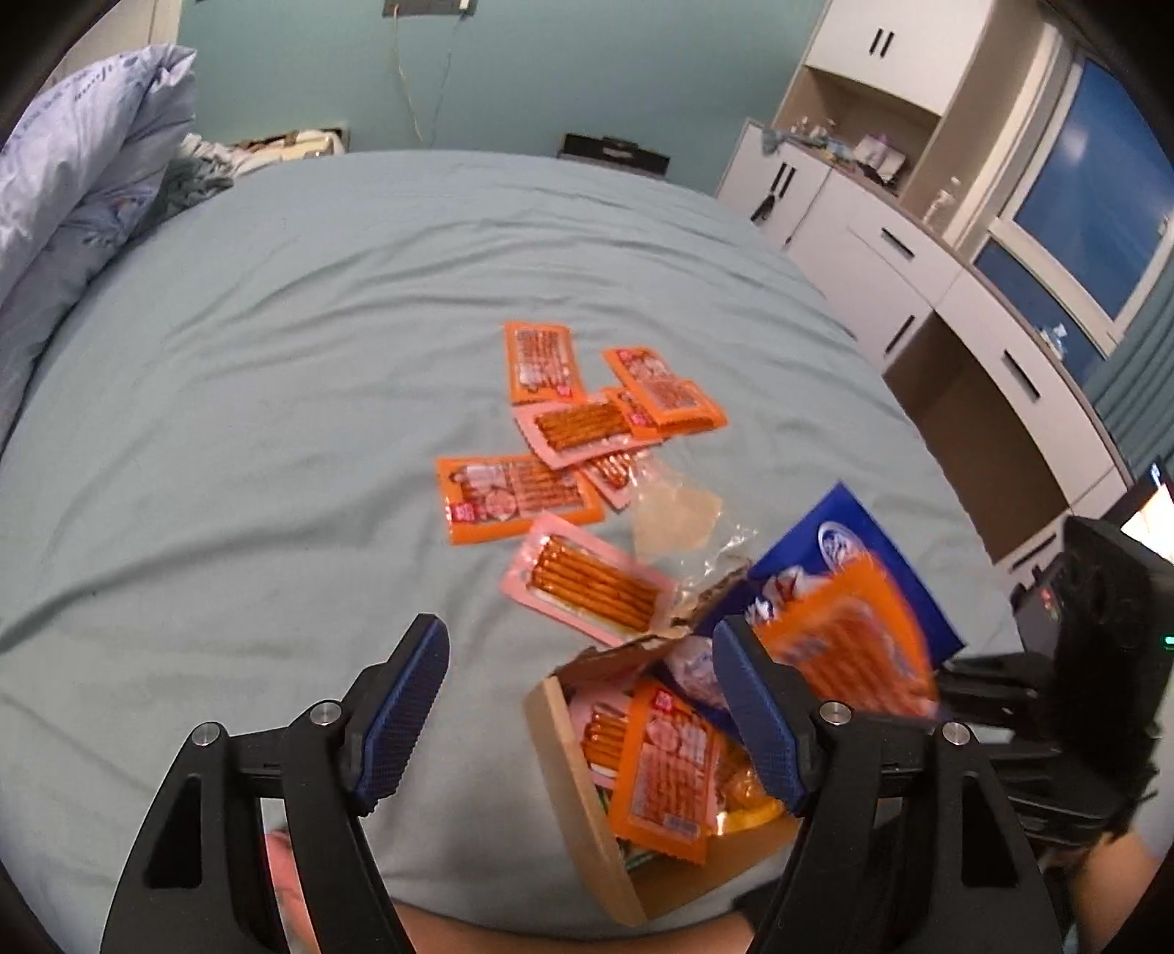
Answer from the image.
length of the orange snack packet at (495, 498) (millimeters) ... 104
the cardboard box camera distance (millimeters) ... 162
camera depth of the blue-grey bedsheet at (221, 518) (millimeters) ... 236
